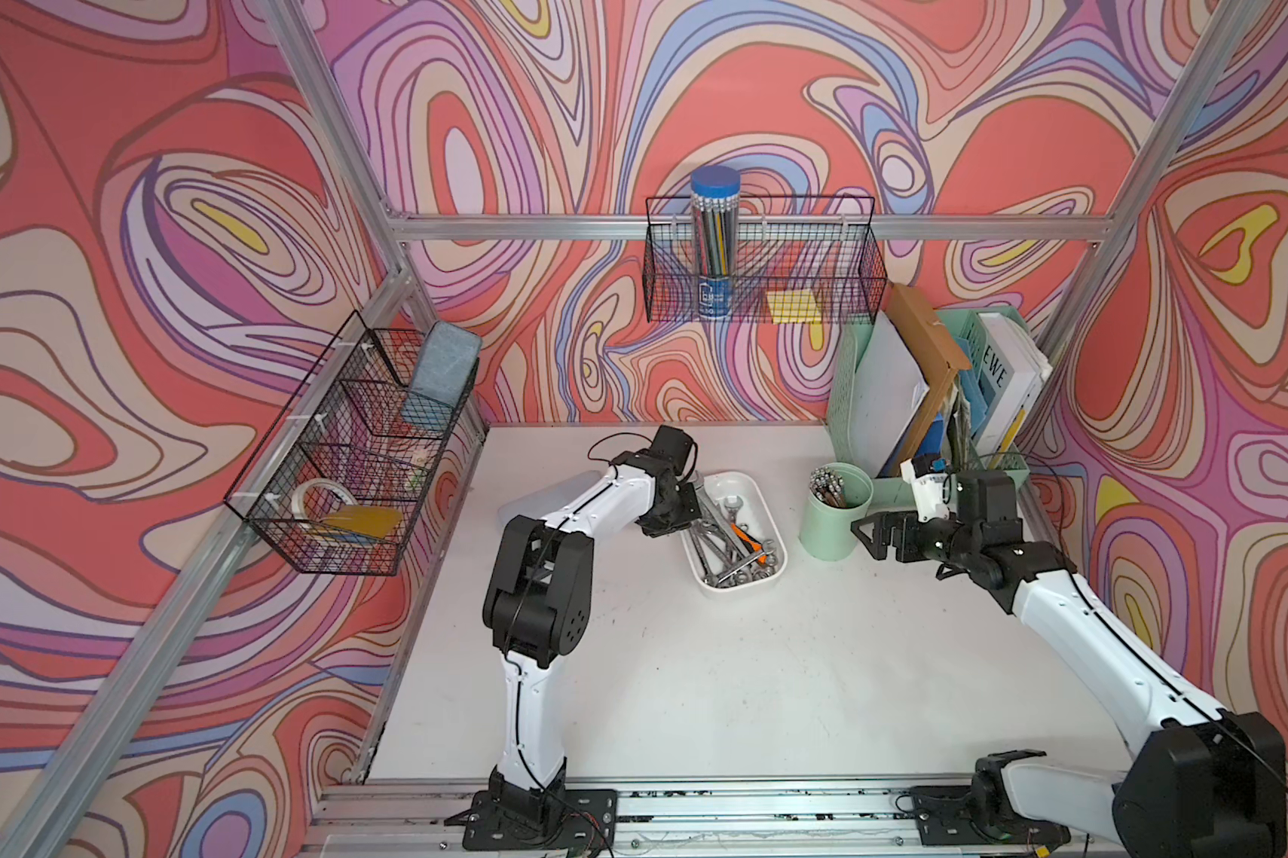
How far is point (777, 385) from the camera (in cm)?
119.5
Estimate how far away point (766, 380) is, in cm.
119.0
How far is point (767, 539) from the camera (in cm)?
99.5
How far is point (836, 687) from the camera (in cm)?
86.8
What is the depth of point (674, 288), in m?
1.03
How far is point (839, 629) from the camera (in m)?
0.93
